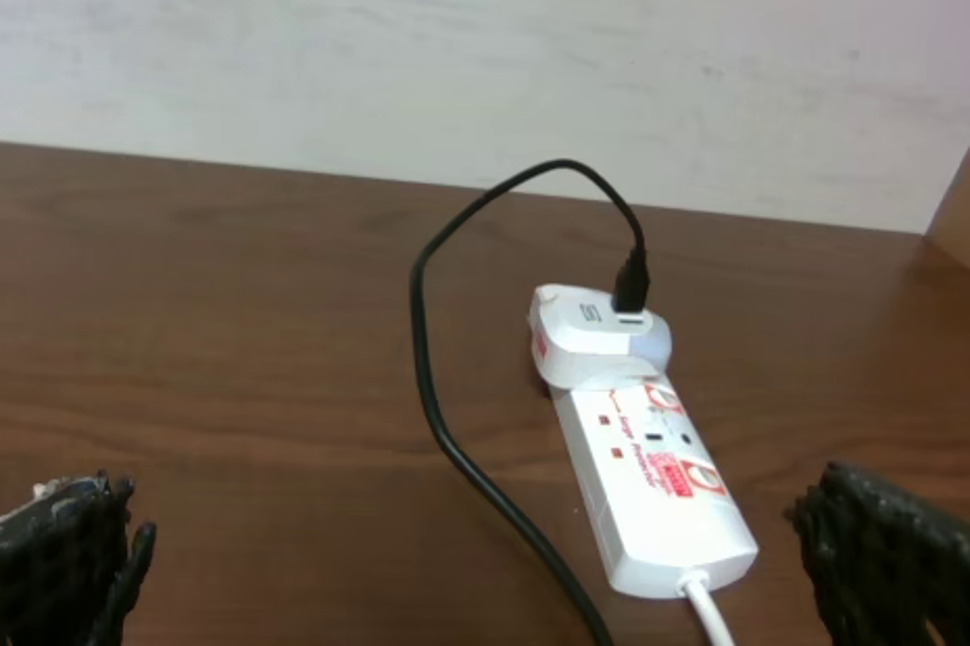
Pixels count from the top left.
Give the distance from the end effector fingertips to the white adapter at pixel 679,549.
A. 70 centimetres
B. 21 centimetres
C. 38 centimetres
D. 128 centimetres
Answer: B
